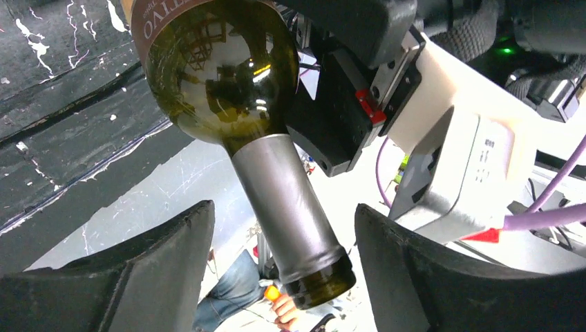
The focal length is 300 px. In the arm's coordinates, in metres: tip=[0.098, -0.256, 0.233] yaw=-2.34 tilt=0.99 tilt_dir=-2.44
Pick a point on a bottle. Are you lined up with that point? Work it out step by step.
Bottle: at (216, 50)
Where the gripper would land, going straight down: (37, 57)
Offset right in the picture ≈ 0.016 m
Offset up in the picture ≈ 0.063 m
Picture right, in the arm's axes = (cos(yaw), sin(yaw)) = (cos(-2.34), sin(-2.34)) = (-0.696, -0.718)
Picture up, in the arm's axes = (-sin(yaw), cos(yaw)) = (0.718, -0.696)
Move = offset right · picture right + offset up · picture up = 0.016 · (-0.696, -0.718) + 0.063 · (0.718, -0.696) = (0.034, -0.055) m
Goal = tip + move = (0.098, -0.256) + (0.034, -0.055) = (0.132, -0.311) m
Distance to move = √(0.034² + (-0.055)²) = 0.065 m
Lined up (within 0.02 m)? 0.065 ≥ 0.02, so no
